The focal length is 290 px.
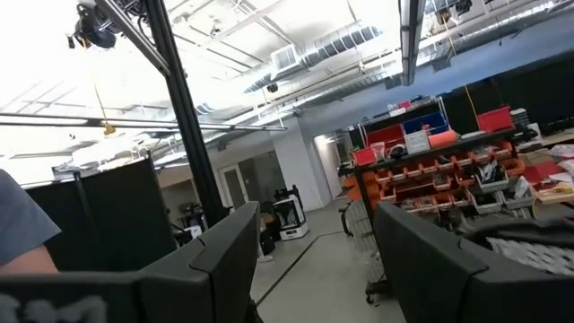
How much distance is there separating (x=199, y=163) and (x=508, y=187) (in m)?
1.856

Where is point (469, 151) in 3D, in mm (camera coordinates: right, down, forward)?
(1136, -76, 1794)

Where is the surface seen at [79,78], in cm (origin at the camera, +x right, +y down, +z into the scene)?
(-230.6, -93.6, 314.7)

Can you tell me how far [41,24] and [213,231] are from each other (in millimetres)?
3252

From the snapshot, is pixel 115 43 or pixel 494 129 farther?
pixel 115 43

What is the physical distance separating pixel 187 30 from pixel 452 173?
2.941m

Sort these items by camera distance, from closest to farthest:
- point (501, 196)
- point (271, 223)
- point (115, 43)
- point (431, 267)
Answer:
point (431, 267), point (501, 196), point (115, 43), point (271, 223)

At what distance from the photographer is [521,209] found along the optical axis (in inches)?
65.39

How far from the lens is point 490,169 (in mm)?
1719

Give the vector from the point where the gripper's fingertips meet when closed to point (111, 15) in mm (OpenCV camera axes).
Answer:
(-333, -288, 411)

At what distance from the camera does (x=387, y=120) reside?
409.6cm

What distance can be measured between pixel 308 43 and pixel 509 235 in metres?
3.808

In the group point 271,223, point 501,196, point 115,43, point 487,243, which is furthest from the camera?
point 271,223

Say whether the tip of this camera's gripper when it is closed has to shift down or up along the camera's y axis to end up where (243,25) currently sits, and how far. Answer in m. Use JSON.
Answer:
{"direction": "up", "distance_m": 1.449}

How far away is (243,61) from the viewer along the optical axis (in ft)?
13.271

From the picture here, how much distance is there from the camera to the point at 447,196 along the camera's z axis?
1873mm

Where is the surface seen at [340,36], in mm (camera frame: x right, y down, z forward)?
(636, -1551, 3511)

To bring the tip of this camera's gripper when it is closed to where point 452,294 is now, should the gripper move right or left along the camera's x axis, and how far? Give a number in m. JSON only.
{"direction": "right", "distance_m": 0.025}

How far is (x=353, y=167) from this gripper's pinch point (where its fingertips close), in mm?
2324

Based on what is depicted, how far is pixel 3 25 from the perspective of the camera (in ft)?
7.396

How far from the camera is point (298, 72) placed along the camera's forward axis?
401.2 centimetres

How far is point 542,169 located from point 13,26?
4104 millimetres

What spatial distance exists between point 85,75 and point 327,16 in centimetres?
283.2

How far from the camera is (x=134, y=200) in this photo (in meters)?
1.858

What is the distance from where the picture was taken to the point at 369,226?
2.493 metres

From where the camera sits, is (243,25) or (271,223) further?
(271,223)

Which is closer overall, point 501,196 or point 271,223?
point 501,196
